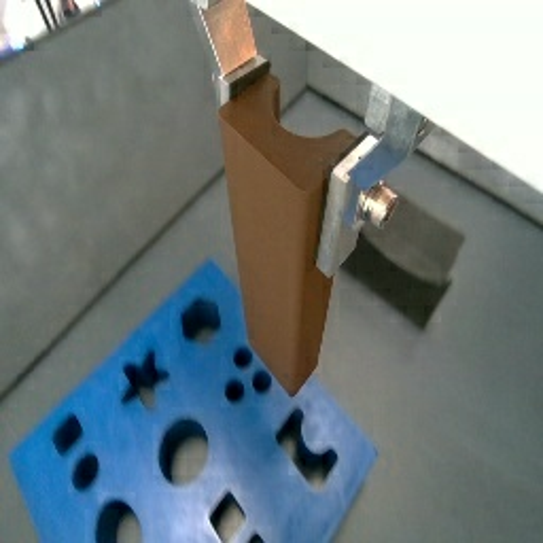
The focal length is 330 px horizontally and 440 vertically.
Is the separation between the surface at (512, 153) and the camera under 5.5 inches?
yes

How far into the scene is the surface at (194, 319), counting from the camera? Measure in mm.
375 millimeters

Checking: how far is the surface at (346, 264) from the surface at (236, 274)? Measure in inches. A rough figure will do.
6 inches

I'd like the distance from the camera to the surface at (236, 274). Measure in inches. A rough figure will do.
17 inches

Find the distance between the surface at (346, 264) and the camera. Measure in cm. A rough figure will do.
43 centimeters

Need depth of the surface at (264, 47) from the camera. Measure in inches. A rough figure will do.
21 inches

